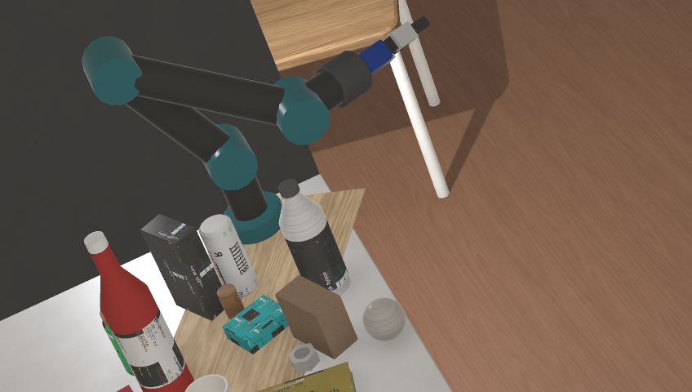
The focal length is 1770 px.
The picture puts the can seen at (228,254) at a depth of 2.7 m.
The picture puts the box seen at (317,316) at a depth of 2.5 m.
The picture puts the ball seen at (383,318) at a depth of 2.6 m.
